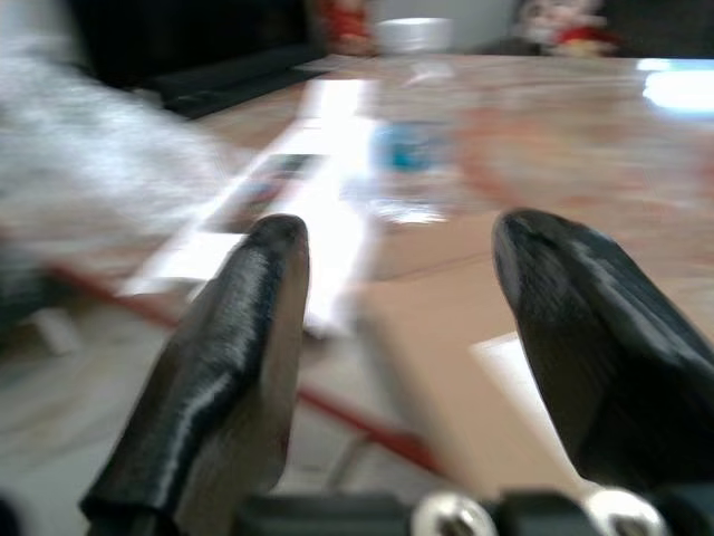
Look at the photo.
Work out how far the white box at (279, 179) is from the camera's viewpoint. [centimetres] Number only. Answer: 34.5
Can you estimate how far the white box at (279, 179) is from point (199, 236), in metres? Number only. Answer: 0.078
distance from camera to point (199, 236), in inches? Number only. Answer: 11.9
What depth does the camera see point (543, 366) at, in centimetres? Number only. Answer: 7.8
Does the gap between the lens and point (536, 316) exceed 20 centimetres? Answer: no
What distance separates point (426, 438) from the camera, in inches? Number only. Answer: 7.7
